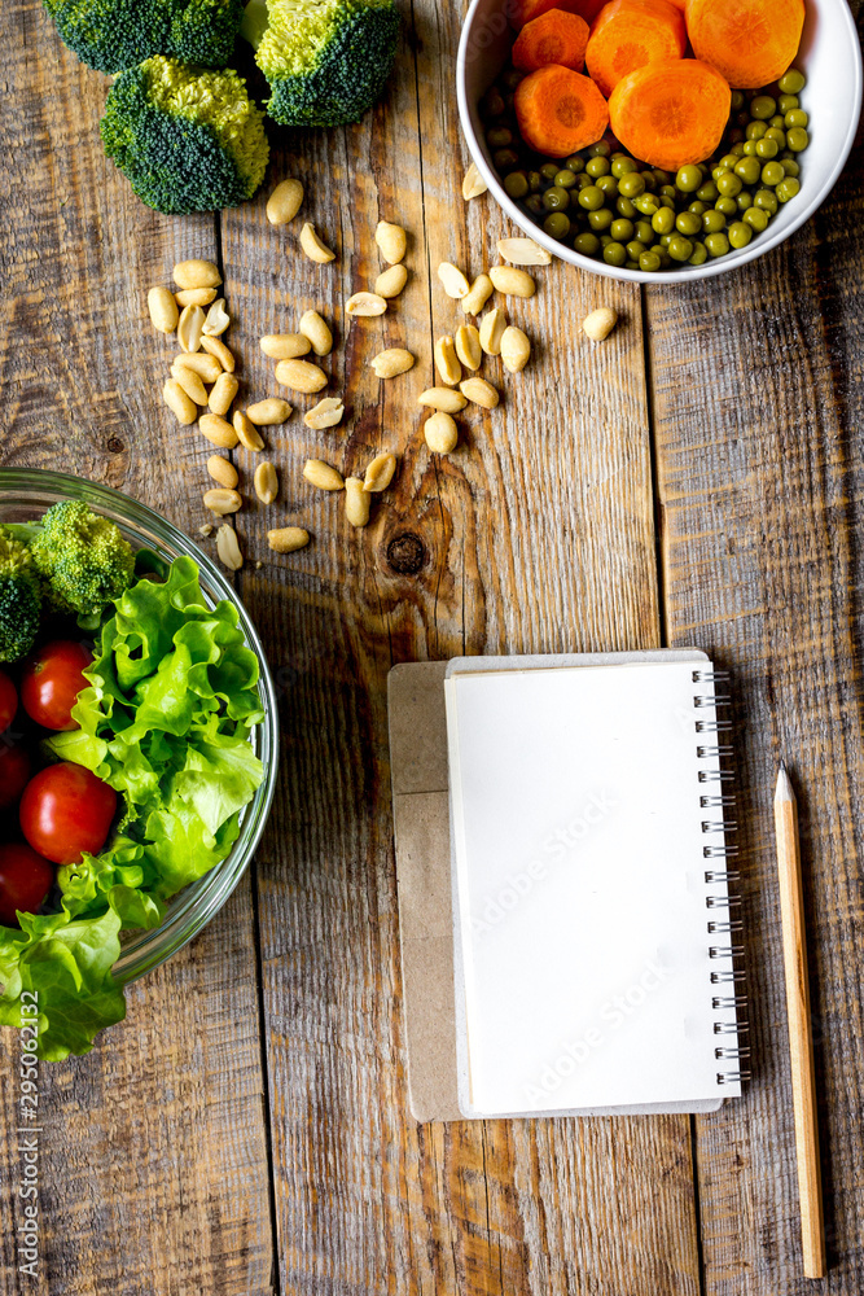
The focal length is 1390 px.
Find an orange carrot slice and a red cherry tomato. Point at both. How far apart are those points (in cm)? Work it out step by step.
Orange carrot slice: pixel (671, 112), depth ≈ 45.5 cm
Red cherry tomato: pixel (66, 813), depth ≈ 41.3 cm
Difference in the image plane ≈ 29.2 cm
Depth difference = 45.5 - 41.3 = 4.2 cm
Total distance = sqrt(difference in the image plane^2 + depth difference^2) = sqrt(29.2^2 + 4.2^2) = 29.5 cm
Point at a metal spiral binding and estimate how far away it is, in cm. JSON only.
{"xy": [723, 876], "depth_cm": 48.2}
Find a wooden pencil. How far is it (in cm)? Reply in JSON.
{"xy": [798, 1027], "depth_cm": 48.1}
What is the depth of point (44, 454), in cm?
48.7
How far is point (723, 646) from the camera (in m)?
0.494
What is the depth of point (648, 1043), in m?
0.478
